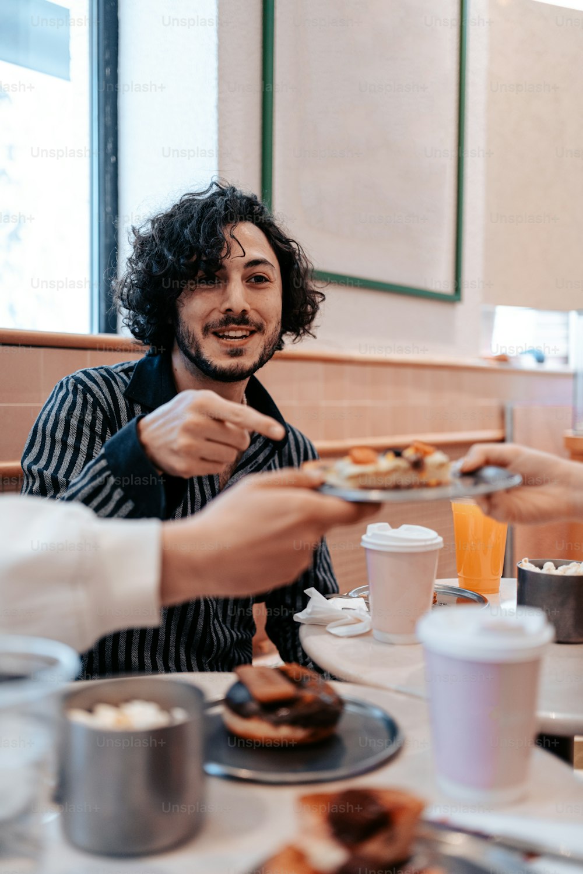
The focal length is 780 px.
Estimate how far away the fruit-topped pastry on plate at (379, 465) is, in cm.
106.3
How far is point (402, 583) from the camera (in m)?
1.275
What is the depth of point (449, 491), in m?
0.935
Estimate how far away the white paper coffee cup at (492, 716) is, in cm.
75.1
